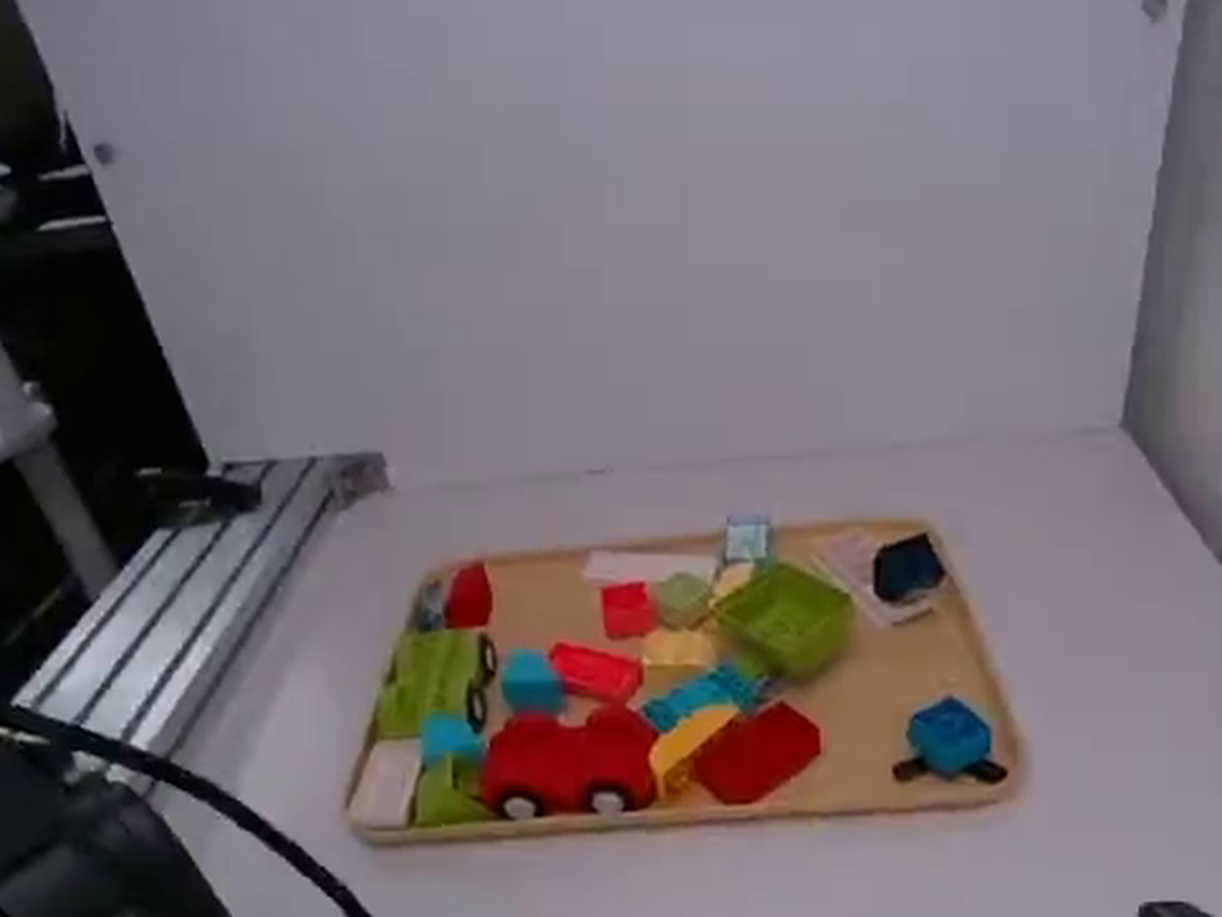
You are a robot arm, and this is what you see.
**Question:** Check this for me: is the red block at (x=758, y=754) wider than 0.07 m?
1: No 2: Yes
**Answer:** 1

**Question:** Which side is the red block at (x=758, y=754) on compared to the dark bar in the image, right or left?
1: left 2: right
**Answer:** 1

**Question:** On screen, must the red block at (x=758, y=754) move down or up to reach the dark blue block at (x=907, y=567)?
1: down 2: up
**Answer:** 2

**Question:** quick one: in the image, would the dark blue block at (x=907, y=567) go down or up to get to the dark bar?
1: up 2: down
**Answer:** 2

